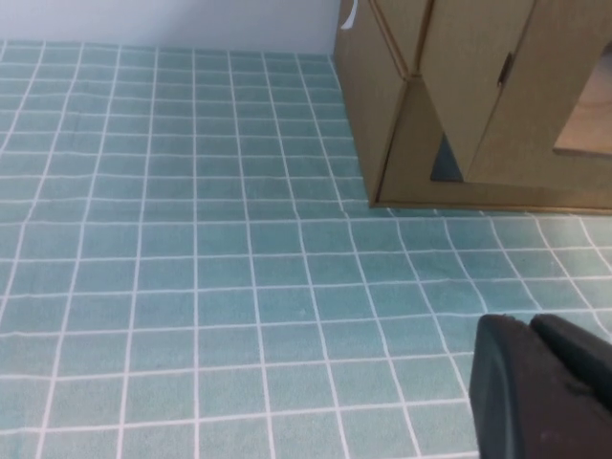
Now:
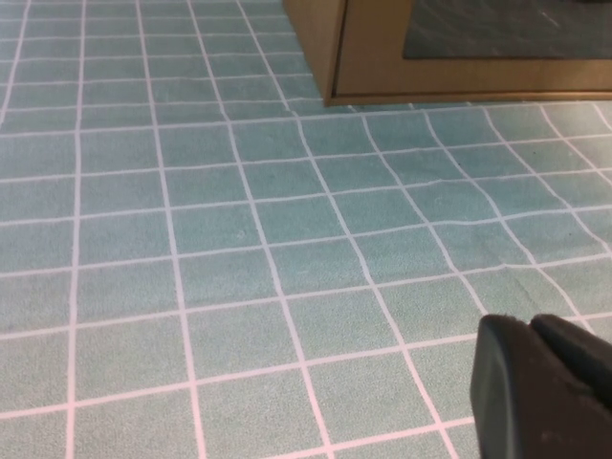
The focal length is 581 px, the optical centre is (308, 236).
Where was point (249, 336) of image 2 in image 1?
[305, 389]
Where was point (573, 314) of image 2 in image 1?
hidden
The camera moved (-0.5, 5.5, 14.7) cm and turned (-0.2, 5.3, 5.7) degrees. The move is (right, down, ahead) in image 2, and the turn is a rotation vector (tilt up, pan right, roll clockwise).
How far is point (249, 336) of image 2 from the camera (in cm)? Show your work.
Same point in image 1: (305, 389)
Lens distortion: small
Without the rotation = (305, 389) rotated by (0.2, -5.3, -5.7) degrees = (266, 390)
Disparity in y = 390 - 336 = 54 px
Pixels from centre = 390 - 236 = 154 px
Depth = (focal length × move down - pixels from centre × move ahead) / disparity = (581 × 5.5 - 154 × 14.7) / 54 = (3195.5 - 2263.8) / 54 = 931.7 / 54 = 17.3 cm
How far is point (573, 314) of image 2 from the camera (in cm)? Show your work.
Same point in image 1: hidden, so can't triangulate
Depth by eye ≈ 18.8 cm
